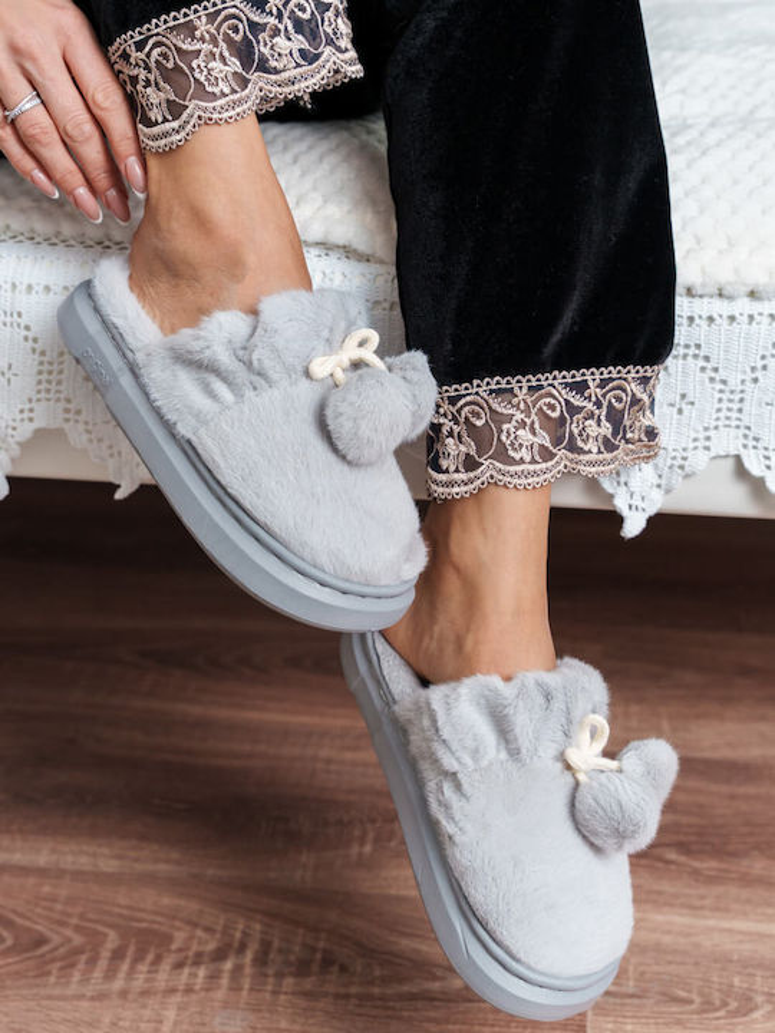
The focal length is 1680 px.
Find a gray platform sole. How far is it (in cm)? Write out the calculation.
Position in the image: (439, 878)
Opposite edges: (342, 640), (537, 1019)
Size in the image = sqrt((537 - 342)**2 + (1019 - 640)**2) = 426 px
Physical size ~ 23.4 cm
Depth = focal length * physical size / size in the image = 1680 * 23.4 / 426 = 92.3 cm
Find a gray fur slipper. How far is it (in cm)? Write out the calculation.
Position in the image: (514, 821)
Opposite edges: (376, 634), (594, 999)
Size in the image = sqrt((594 - 376)**2 + (999 - 634)**2) = 425 px
Physical size ~ 23.2 cm
Depth = focal length * physical size / size in the image = 1680 * 23.2 / 425 = 91.7 cm
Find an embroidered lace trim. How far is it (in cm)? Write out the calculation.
Position in the image: (540, 429)
Opposite edges: (428, 449), (652, 406)
Size in the image = sqrt((652 - 428)**2 + (449 - 406)**2) = 228 px
Physical size ~ 12.7 cm
Depth = focal length * physical size / size in the image = 1680 * 12.7 / 228 = 93.6 cm
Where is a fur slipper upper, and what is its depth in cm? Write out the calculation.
Position in the image: (293, 418)
Opposite edges: (109, 257), (422, 544)
Size in the image = sqrt((422 - 109)**2 + (544 - 257)**2) = 425 px
Physical size ~ 22.2 cm
Depth = focal length * physical size / size in the image = 1680 * 22.2 / 425 = 87.8 cm
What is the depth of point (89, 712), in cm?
124.1
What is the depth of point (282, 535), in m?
0.867
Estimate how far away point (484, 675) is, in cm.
94.4
